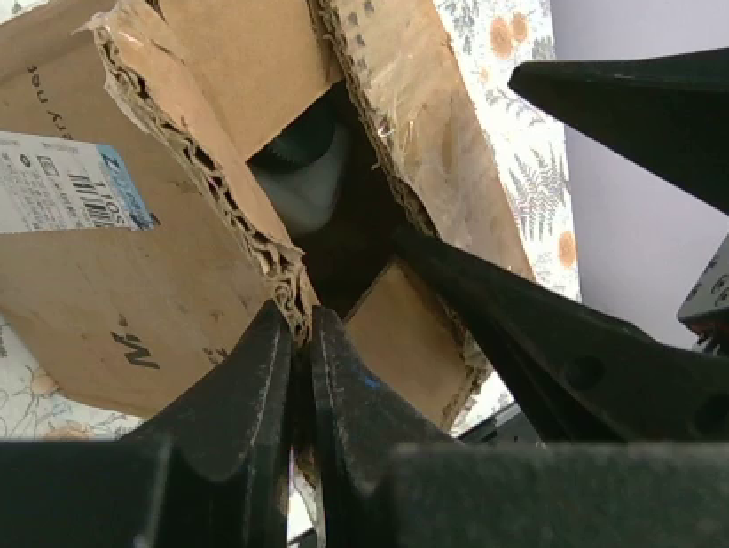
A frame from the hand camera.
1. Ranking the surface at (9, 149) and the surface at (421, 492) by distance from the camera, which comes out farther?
The surface at (9, 149).
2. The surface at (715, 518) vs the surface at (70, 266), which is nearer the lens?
The surface at (715, 518).
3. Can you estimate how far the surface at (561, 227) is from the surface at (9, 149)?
65.1 centimeters.
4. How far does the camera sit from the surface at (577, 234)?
83.2 centimeters.
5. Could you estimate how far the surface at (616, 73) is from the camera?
19.0 centimeters.
